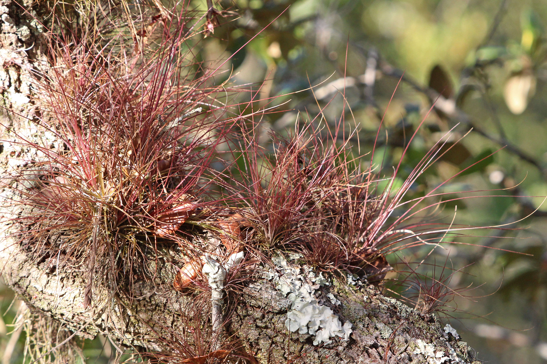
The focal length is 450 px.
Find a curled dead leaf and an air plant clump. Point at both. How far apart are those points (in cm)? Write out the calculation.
Curled dead leaf: pixel (173, 219), depth ≈ 46.8 cm
Air plant clump: pixel (431, 288), depth ≈ 51.0 cm
Offset in the image plane ≈ 29.4 cm
Depth offset = 51.0 − 46.8 = 4.2 cm
Straight-line distance = √(offset in the image plane² + depth offset²) = √(29.4² + 4.2²) = 29.7 cm
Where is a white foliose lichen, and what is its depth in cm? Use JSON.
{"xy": [307, 301], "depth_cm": 44.7}
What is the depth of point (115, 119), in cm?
49.0
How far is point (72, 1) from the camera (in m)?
0.573
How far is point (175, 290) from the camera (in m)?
0.460
